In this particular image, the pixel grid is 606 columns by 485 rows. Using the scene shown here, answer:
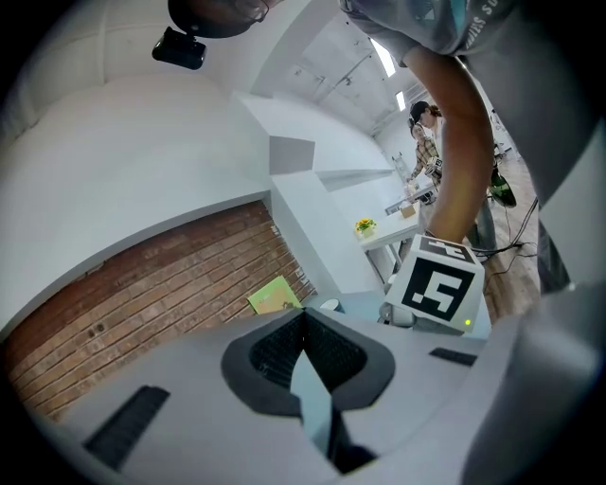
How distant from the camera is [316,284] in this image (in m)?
0.886

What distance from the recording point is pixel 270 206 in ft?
2.841

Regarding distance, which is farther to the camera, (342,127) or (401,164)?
(401,164)

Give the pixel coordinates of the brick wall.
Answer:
(142, 313)

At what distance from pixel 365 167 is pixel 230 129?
1.959m

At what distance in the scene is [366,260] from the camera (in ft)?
3.311

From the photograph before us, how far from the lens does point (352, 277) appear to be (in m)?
0.861

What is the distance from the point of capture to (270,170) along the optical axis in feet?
2.464

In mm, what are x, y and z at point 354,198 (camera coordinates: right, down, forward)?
(628, -502, 1661)

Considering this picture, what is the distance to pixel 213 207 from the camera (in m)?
0.607

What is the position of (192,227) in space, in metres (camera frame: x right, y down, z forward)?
(-0.545, -0.058, 0.606)

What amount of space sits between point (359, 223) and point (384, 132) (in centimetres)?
484.5

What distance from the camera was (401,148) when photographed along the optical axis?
12.257ft

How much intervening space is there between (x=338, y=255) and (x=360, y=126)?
14.777 feet

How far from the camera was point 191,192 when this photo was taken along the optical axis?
523mm

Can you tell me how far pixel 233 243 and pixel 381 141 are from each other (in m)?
5.767

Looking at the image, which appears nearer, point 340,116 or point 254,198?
point 254,198

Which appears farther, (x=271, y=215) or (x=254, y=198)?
(x=271, y=215)
